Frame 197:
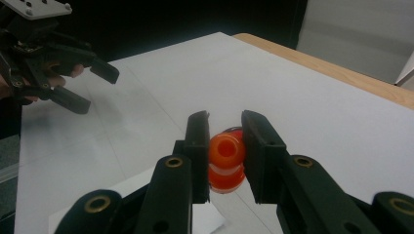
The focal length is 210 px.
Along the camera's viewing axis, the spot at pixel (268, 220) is twenty centimetres out.
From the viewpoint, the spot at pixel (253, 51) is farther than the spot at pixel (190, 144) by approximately forty-three centimetres.
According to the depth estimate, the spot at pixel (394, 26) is one hundred twenty centimetres from the camera.
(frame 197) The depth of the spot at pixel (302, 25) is one hundred fifty-seven centimetres.
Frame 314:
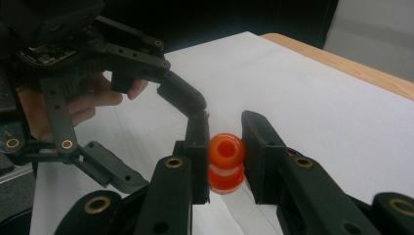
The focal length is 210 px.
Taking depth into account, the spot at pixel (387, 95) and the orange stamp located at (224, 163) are thirty-seven centimetres apart.
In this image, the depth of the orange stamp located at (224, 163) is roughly nine centimetres.
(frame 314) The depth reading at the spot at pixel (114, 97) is twenty centimetres.
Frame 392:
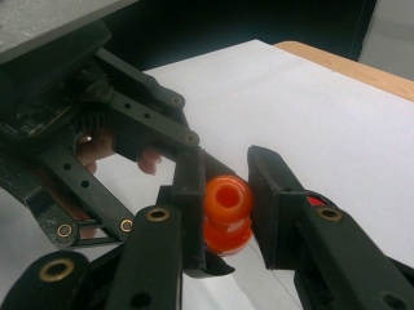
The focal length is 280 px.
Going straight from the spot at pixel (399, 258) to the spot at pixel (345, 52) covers one hundred twenty-five centimetres.
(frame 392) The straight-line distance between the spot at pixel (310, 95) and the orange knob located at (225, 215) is thirty-four centimetres.
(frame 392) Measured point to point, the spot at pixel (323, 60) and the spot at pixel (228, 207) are fifty-one centimetres apart.
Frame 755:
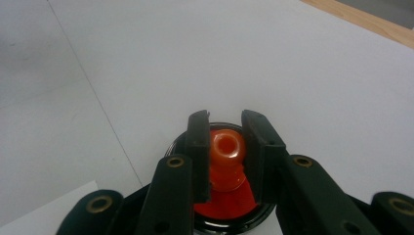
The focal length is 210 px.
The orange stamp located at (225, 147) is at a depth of nine centimetres.
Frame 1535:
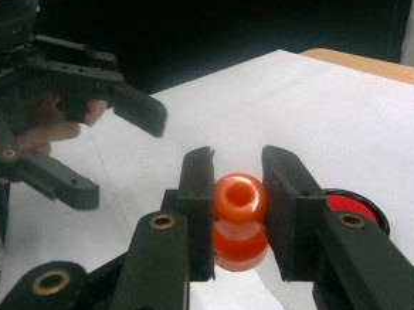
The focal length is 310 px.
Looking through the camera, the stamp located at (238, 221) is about nine centimetres away.
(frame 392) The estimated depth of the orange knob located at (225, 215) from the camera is nine centimetres.
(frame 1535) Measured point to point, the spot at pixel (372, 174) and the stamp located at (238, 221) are twenty-three centimetres apart.
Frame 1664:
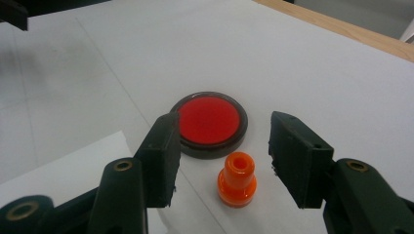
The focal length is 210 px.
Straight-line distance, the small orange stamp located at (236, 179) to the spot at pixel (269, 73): sixteen centimetres.
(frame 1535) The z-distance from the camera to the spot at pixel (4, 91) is eighteen centimetres.
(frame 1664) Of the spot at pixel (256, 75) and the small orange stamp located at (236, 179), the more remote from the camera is the spot at pixel (256, 75).
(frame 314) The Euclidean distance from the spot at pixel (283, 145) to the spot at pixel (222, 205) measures sixteen centimetres.
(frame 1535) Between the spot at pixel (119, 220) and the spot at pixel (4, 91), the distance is fifteen centimetres.
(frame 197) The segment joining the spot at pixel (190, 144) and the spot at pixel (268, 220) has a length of seventeen centimetres.
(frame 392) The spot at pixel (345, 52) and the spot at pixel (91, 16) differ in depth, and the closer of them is the spot at pixel (91, 16).
